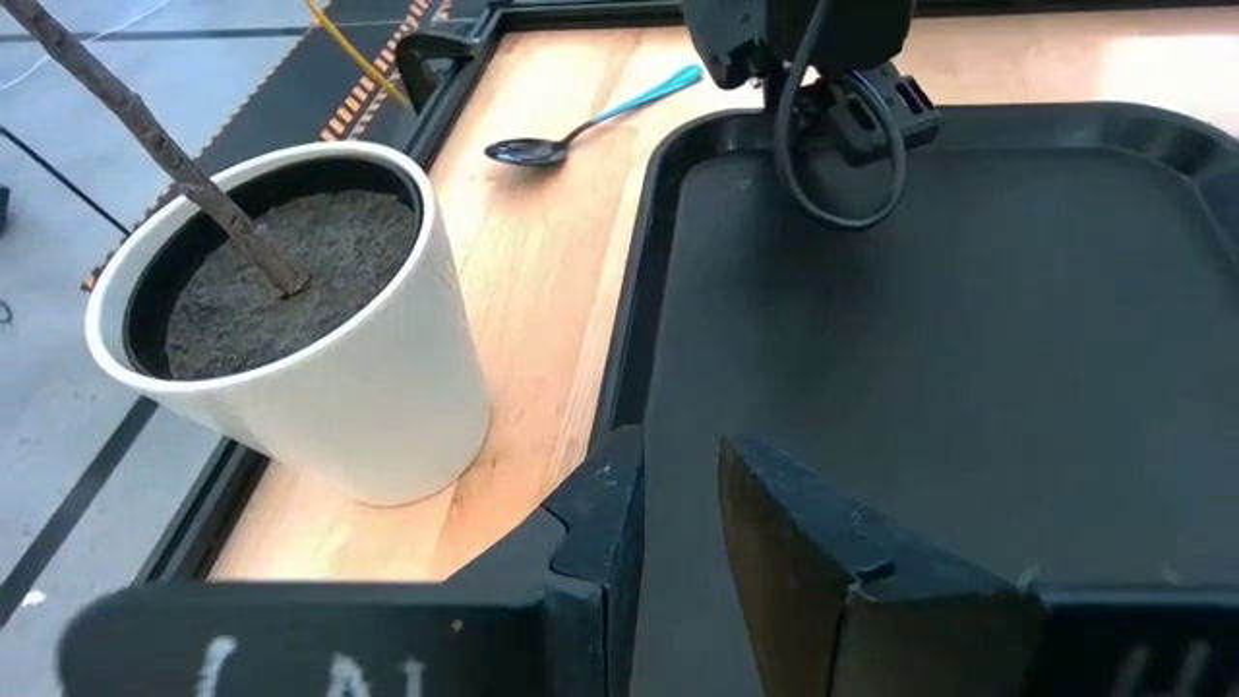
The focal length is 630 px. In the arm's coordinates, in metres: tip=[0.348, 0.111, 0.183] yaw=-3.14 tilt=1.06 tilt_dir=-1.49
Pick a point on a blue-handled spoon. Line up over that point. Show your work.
Blue-handled spoon: at (581, 130)
Where the gripper would land: below the image
Offset right in the image ~ -0.066 m
Offset up in the image ~ 0.388 m
Image right, in the arm's axes = (cos(yaw), sin(yaw)) = (cos(-3.14), sin(-3.14)) = (-1.000, -0.002)
Image up, in the arm's axes = (-sin(yaw), cos(yaw)) = (0.002, -1.000)
Move = offset right * image right + offset up * image up = -0.066 * (-1.000, -0.002) + 0.388 * (0.002, -1.000) = (0.067, -0.388) m
Goal = tip + move = (0.348, 0.111) + (0.067, -0.388) = (0.415, -0.277) m
Distance to move = sqrt(0.067**2 + (-0.388)**2) = 0.394 m
Lined up before moving (within 0.02 m)? 0.394 >= 0.02, so no
